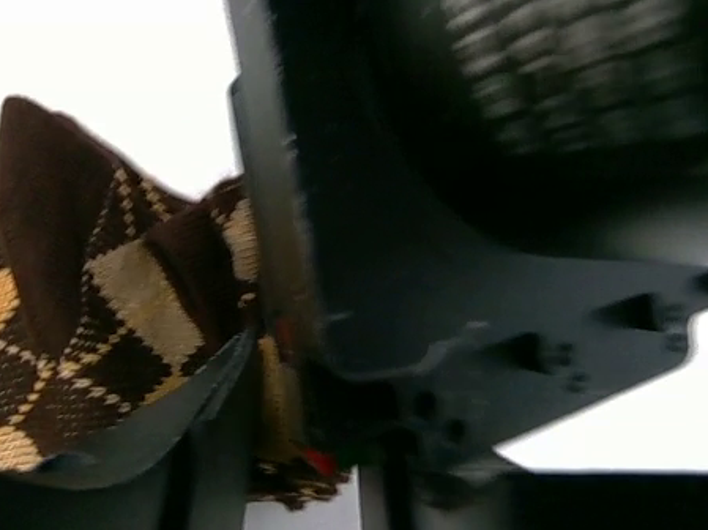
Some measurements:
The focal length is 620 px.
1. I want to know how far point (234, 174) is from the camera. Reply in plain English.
I'd estimate 18.0 centimetres.
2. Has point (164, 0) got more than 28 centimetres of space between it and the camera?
No
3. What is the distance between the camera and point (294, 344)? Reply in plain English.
Close to 7.1 centimetres.
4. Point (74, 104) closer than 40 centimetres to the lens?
Yes
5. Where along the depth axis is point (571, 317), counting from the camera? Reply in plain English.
Roughly 7.7 centimetres from the viewpoint.
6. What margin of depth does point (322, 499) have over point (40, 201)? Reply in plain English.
Just about 2.2 centimetres.
